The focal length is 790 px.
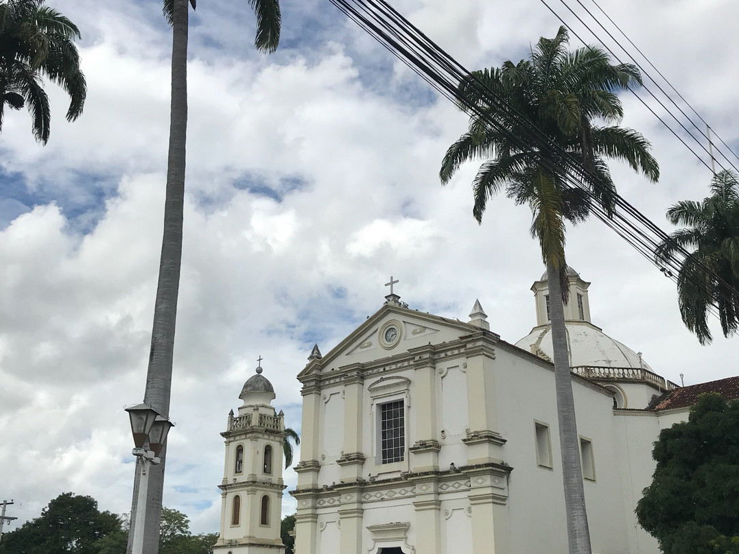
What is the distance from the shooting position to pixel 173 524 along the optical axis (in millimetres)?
53494

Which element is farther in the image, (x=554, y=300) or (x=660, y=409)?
(x=660, y=409)

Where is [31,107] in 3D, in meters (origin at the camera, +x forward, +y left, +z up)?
(19.22, 8.25, 4.14)

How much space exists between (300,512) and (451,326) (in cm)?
819

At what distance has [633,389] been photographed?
3325cm

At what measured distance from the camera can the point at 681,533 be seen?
18831mm

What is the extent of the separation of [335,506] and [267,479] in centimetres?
2079

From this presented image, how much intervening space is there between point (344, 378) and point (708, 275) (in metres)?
12.2

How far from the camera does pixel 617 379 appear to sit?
33317 mm

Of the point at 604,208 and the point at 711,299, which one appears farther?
the point at 711,299

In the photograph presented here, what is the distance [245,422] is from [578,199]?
3164cm

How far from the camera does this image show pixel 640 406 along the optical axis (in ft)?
108

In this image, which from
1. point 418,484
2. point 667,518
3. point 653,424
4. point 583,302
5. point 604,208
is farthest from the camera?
point 583,302

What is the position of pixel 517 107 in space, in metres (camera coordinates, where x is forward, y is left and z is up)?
(19.69, -3.70, 4.23)

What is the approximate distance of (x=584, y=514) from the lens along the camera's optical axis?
57.0 ft

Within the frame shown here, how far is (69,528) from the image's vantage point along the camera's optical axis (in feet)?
190

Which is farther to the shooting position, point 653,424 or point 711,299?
point 653,424

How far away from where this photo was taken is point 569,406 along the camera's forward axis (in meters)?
17.8

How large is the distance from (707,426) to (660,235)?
6.50 meters

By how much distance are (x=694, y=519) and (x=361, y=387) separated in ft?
37.8

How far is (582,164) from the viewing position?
18.6 meters

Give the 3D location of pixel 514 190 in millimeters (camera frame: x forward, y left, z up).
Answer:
(20424, -3754, 2250)

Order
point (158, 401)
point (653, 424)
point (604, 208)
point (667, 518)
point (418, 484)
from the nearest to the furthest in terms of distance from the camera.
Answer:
point (158, 401) < point (604, 208) < point (667, 518) < point (418, 484) < point (653, 424)
